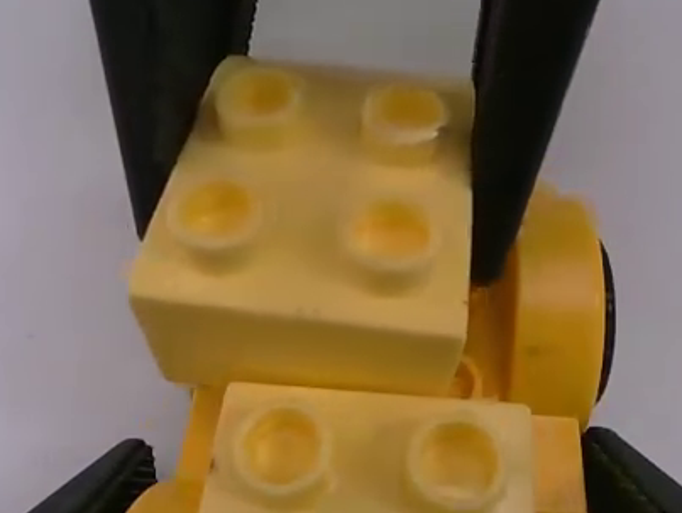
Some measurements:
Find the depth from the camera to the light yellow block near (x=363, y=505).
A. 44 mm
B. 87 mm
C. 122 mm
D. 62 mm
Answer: D
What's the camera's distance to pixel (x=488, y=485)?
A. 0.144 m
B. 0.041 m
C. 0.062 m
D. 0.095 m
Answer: C
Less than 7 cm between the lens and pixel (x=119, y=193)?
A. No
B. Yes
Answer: A
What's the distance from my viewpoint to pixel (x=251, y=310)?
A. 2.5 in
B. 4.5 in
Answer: A
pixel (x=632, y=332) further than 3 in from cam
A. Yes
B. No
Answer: A
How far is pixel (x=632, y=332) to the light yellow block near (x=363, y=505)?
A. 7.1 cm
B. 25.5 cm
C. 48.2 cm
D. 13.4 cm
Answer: A
